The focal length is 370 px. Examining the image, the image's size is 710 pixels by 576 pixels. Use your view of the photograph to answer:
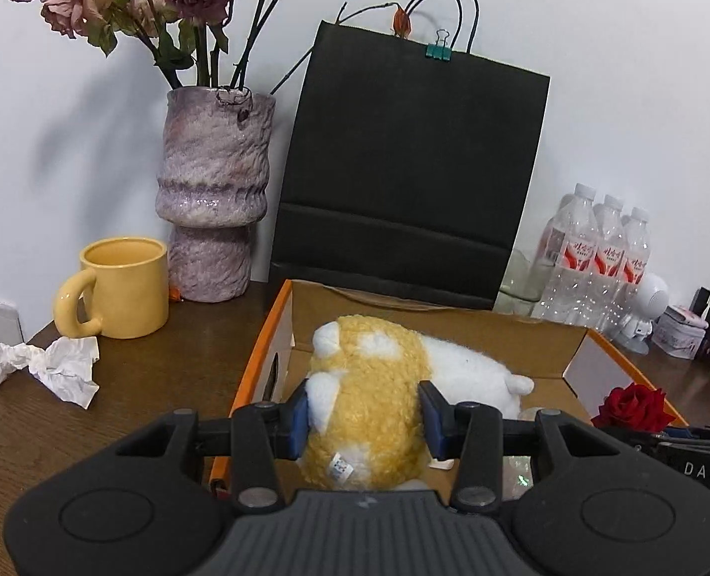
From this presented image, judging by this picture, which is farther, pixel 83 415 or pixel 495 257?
pixel 495 257

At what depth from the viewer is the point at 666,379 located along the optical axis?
1.364 ft

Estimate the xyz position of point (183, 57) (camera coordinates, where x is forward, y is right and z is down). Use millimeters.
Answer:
(299, -178, -237)

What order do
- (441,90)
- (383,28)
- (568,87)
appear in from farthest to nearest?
(568,87) → (383,28) → (441,90)

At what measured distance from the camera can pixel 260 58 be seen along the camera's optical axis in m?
0.403

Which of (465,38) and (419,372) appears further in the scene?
(465,38)

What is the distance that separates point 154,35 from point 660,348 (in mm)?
913

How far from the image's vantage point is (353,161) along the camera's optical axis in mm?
358

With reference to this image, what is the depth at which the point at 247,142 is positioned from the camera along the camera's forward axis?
0.352 m

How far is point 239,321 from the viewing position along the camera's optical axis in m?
0.391

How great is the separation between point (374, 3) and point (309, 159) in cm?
25.0

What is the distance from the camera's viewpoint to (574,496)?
0.051m

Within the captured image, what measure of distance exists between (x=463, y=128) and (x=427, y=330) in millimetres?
207

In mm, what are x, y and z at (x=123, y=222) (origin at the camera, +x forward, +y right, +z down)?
(480, -349, -101)

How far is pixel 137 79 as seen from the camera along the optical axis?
16.02 inches

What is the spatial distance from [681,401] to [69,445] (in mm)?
688

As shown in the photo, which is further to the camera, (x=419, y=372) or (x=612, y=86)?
(x=612, y=86)

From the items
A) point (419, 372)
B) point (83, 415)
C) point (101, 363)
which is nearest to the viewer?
point (419, 372)

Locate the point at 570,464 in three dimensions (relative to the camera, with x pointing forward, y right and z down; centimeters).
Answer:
(6.2, 4.5, 3.7)

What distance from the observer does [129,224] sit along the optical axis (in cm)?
48.2

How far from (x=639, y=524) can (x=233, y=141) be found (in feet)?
1.288

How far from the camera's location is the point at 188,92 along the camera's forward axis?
308 millimetres

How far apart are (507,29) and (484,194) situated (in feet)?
0.882
